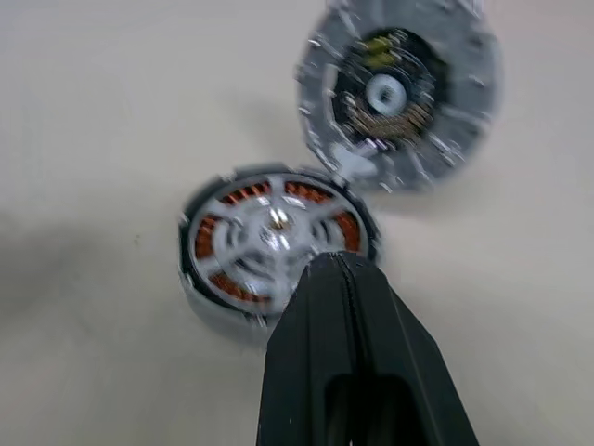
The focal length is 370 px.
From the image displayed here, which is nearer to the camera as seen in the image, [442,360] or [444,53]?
[442,360]

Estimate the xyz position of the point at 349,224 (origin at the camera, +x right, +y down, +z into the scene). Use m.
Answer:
(0.024, 0.001, 0.156)

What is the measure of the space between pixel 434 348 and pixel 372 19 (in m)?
0.133

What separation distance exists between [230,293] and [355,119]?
0.095m

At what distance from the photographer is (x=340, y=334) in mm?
64

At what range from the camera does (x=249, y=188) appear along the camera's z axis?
17.6 cm

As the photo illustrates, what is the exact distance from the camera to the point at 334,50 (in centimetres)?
15.9

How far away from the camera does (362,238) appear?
15.0cm

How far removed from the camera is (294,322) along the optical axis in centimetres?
6.8

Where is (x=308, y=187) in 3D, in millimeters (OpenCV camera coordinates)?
(7, -16, 167)

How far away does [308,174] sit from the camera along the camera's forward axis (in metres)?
0.170

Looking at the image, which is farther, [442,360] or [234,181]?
[234,181]

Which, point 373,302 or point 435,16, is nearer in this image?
point 373,302

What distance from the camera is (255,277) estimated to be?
0.520ft

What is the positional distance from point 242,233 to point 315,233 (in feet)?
0.108

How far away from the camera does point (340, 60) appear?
0.160 meters

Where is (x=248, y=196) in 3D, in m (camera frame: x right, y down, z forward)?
(-0.021, -0.013, 0.175)

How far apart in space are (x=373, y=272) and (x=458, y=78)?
0.345 ft

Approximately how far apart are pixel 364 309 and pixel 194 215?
119 millimetres

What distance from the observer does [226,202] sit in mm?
177

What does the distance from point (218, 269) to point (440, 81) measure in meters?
0.121
